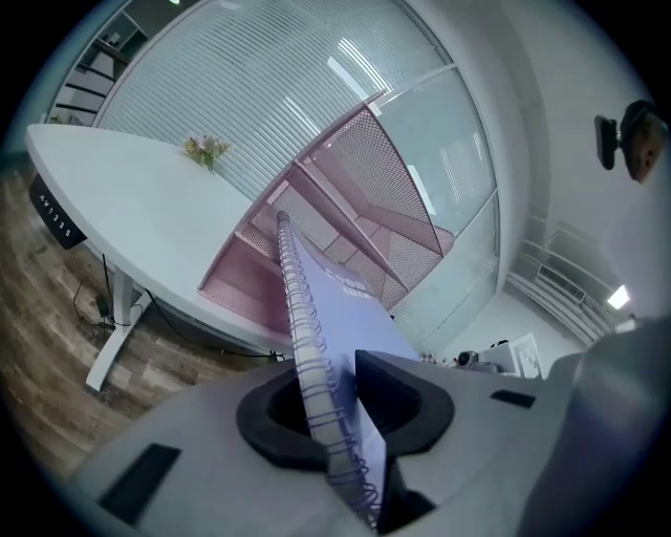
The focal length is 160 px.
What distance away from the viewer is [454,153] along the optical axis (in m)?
0.758

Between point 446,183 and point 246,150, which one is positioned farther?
point 446,183

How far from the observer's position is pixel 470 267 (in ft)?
4.466

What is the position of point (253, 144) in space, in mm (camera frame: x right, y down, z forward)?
(-337, -511, 493)

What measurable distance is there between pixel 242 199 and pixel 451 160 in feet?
3.997

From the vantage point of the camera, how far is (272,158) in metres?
0.545

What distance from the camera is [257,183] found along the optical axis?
570mm

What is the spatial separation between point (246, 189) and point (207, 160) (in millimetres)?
195

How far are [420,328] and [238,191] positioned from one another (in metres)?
1.921

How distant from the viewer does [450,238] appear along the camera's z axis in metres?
0.218

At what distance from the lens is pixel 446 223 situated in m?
1.009

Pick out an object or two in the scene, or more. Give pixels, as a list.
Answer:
- organizer (351, 199)
- notebook (333, 314)

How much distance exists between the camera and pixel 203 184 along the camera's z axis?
32.6cm

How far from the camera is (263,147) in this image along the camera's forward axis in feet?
1.682

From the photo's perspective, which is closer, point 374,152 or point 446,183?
point 374,152

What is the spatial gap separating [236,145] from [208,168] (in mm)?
158

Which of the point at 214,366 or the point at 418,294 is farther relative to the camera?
the point at 418,294

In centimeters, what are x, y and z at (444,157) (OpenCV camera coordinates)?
(67.1, -71.0, 75.6)
